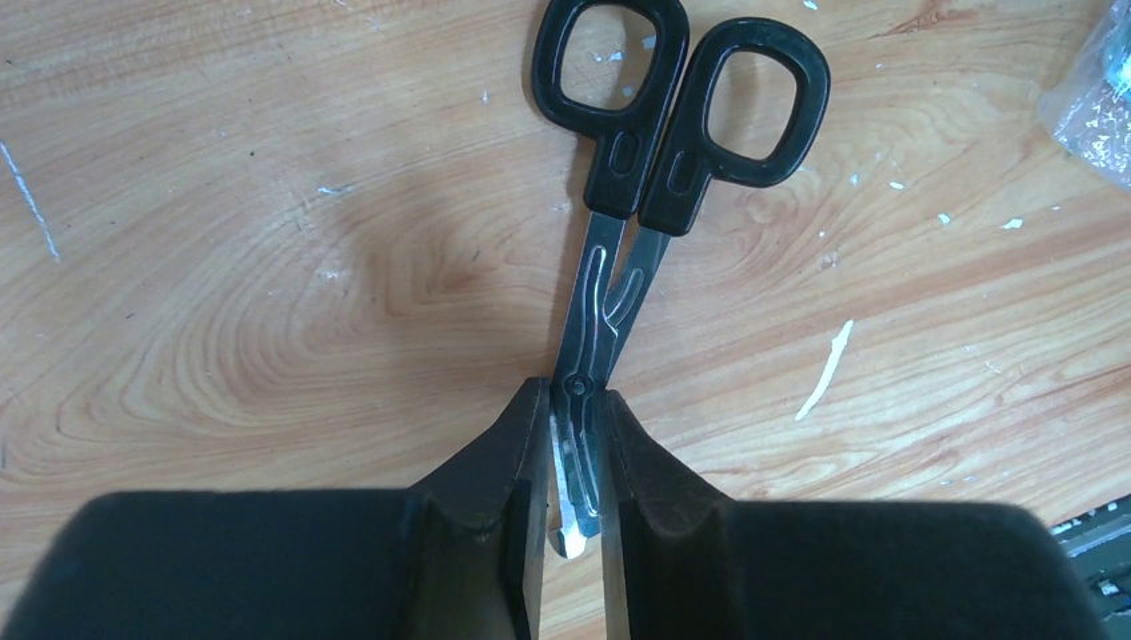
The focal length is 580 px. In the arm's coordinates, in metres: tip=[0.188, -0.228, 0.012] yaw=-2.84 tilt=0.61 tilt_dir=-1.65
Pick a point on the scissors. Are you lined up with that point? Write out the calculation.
Scissors: at (606, 266)
Where the gripper would land if lowered straight down: (572, 397)
Error right in the image ≈ 0.007 m
Error up in the image ≈ 0.035 m
Image right, in the arm's axes = (cos(yaw), sin(yaw)) = (cos(-2.84), sin(-2.84)) = (-0.955, -0.297)
Image up, in the arm's axes = (-sin(yaw), cos(yaw)) = (0.297, -0.955)
Move = error right · image right + error up · image up = 0.007 · (-0.955, -0.297) + 0.035 · (0.297, -0.955) = (0.004, -0.036) m
Target = tip + move = (0.188, -0.228) + (0.004, -0.036) = (0.192, -0.264) m
Distance to move = √(0.004² + (-0.036)²) = 0.036 m
Lined up (within 0.02 m)? 0.036 ≥ 0.02, so no
